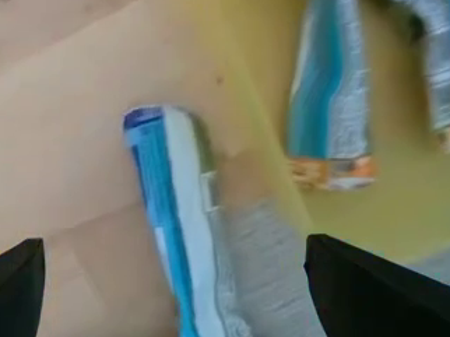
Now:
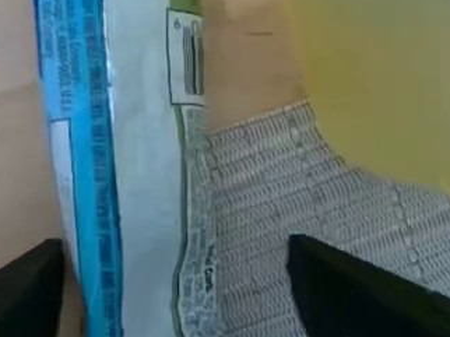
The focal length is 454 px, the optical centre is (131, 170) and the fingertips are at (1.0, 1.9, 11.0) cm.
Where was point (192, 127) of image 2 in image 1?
[215, 221]
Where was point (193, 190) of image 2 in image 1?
[220, 247]
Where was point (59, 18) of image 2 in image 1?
[152, 181]
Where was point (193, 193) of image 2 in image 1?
[220, 248]
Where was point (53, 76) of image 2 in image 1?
[152, 207]
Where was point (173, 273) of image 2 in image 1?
[214, 287]
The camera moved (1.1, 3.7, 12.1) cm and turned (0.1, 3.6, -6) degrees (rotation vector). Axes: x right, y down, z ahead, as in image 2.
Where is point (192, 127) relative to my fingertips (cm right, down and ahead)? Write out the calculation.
Match in image 1: (215, 221)
Lens distortion: small
Without the rotation = (215, 221) rotated by (-0.1, -3.6, 6) degrees = (180, 228)
Shift in y = 228 − 127 = 101 px
Pixels from centre = 228 − 170 = 58 px
Depth = (focal length × move down − pixels from centre × move ahead) / shift = (454 × 3.7 − 58 × 12.1) / 101 = (1679.8 − 701.8) / 101 = 978 / 101 = 9.7 cm
Right of the camera = (x − centre x) × depth / focal length = (192 − 131) × 9.7 / 454 = 1.3 cm
Down from the camera = (y − centre y) × depth / focal length = (127 − 170) × 9.7 / 454 = -0.9 cm
Offset = (right, down, depth) − fingertips = (1.3, -0.9, 9.7) − (1.0, 1.9, 11.0) = (0.3, -2.8, -1.3) cm
Between the fingers? no
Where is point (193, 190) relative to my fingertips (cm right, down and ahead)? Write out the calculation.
Match in image 1: (220, 247)
Lens distortion: small
Without the rotation = (220, 247) rotated by (-0.1, -3.6, 6) degrees = (182, 254)
Shift in y = 254 − 190 = 64 px
Pixels from centre = 254 − 170 = 84 px
Depth = (focal length × move down − pixels from centre × move ahead) / shift = (454 × 3.7 − 84 × 12.1) / 64 = (1679.8 − 1016.4) / 64 = 663.4 / 64 = 10.4 cm
Right of the camera = (x − centre x) × depth / focal length = (193 − 131) × 10.4 / 454 = 1.4 cm
Down from the camera = (y − centre y) × depth / focal length = (190 − 170) × 10.4 / 454 = 0.5 cm
Offset = (right, down, depth) − fingertips = (1.4, 0.5, 10.4) − (1.0, 1.9, 11.0) = (0.4, -1.4, -0.6) cm
Between the fingers? maybe
